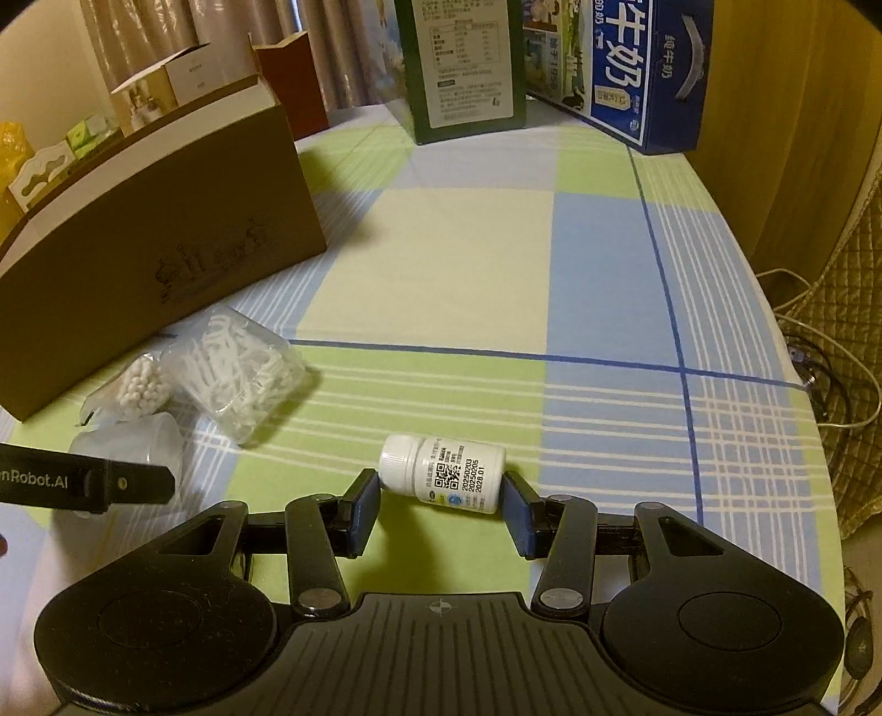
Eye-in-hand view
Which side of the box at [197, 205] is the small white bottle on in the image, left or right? right
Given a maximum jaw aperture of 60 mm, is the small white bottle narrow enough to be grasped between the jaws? yep
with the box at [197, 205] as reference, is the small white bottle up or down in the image down
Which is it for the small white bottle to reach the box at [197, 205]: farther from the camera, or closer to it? farther
